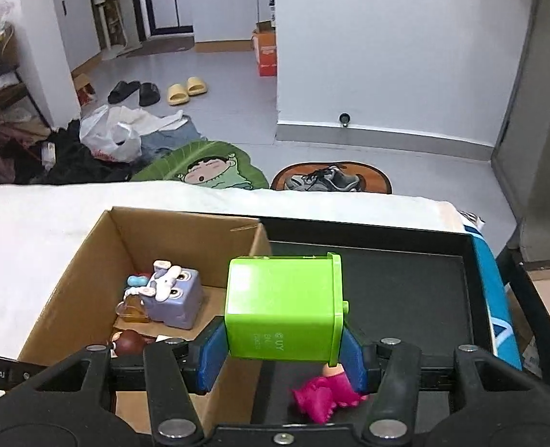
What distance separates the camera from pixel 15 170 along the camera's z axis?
1331 mm

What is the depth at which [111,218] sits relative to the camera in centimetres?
32.6

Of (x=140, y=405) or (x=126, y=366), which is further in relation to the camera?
(x=140, y=405)

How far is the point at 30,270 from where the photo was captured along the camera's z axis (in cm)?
40.0

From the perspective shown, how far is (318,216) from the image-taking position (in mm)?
437

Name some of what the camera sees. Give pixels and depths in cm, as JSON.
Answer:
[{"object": "black tray", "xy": [409, 287], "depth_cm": 34.8}, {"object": "pink toy", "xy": [327, 396], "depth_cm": 25.0}, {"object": "lime-green box", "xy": [283, 309], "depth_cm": 12.7}]

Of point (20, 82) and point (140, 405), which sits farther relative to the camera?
point (20, 82)

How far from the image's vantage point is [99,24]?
2468mm

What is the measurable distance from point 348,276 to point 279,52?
1116 millimetres

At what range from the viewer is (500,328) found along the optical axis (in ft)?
0.994

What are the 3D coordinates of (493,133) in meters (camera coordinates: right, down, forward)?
(0.899, -0.383, 1.263)

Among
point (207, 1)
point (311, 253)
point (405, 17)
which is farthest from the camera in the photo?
point (207, 1)

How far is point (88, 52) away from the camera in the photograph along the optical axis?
2.419 m

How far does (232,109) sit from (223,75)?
489 mm

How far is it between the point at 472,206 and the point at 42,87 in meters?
1.949

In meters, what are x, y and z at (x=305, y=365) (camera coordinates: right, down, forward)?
(0.027, 0.125, 0.301)

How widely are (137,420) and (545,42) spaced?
1411 millimetres

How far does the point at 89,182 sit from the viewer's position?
1172mm
